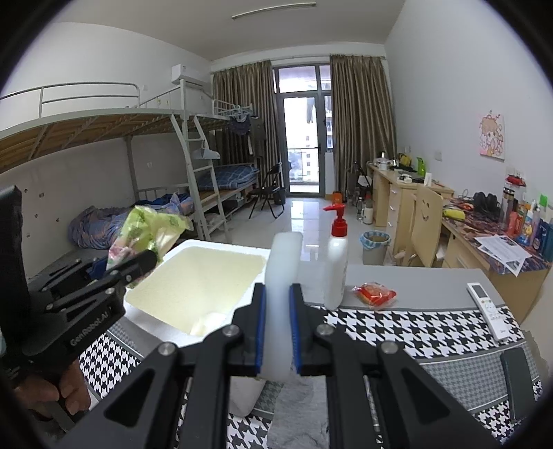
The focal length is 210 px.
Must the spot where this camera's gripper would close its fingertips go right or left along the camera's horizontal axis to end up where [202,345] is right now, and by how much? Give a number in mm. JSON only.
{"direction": "left", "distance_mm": 28}

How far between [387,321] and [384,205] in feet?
7.703

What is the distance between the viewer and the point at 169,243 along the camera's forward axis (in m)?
0.182

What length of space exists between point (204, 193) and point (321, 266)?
2.363 metres

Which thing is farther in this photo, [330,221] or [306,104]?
[306,104]

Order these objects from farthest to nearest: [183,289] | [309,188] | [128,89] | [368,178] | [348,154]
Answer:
[309,188], [348,154], [368,178], [128,89], [183,289]

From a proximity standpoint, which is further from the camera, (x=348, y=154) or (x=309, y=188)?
(x=309, y=188)

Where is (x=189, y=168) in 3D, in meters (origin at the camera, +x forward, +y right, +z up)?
(1.711, -0.778, 0.598)

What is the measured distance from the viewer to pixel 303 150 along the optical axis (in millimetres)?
3708

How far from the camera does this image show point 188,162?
1.685 metres

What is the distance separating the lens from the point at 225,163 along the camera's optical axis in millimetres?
3922

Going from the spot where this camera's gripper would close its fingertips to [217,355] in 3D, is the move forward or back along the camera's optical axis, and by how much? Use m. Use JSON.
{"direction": "back", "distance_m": 0.069}

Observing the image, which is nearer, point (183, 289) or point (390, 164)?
point (183, 289)

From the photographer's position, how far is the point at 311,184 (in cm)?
393.1

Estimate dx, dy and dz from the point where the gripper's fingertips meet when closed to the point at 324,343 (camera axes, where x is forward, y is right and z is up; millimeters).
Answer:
(-60, 16, -4)

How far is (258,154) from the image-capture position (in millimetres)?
3496

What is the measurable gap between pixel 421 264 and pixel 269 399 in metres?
1.335

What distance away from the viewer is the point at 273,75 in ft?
10.152

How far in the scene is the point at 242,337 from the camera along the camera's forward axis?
7.5 centimetres

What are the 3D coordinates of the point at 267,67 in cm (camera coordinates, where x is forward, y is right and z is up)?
(300.1, -18.3, 308.0)

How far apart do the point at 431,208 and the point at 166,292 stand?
1.169 m

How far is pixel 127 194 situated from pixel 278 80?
326.3 centimetres

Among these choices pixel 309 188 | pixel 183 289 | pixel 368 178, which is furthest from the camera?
pixel 309 188

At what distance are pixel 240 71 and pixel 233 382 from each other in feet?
14.657

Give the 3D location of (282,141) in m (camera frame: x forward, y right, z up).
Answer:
(3.661, 0.103, 1.736)

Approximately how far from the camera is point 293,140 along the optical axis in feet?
12.043

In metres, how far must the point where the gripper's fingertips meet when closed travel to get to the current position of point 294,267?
0.021
